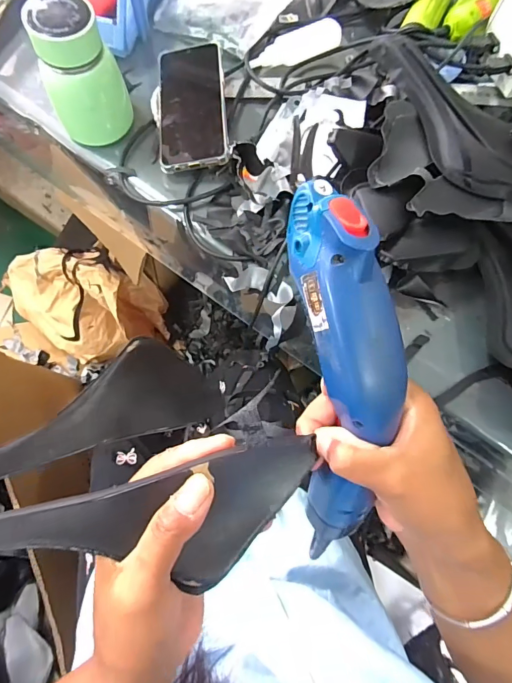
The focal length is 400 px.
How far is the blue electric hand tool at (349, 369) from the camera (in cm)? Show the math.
Edge pixels: (320, 178), (347, 536)
Actual size parallel to the image plane ≈ 20.2 cm
Size in the image = √((347 − 320)² + (536 − 178)²) = 359 px
Distance = focal length × actual size / size in the image = 400 × 20.2 / 359 = 22.5 cm
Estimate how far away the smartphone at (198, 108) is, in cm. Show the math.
Edge pixels: (185, 47), (195, 169)
Actual size parallel to the image plane ≈ 13.8 cm
Size in the image = √((195 − 185)² + (169 − 47)²) = 122 px
Distance = focal length × actual size / size in the image = 400 × 13.8 / 122 = 45.2 cm
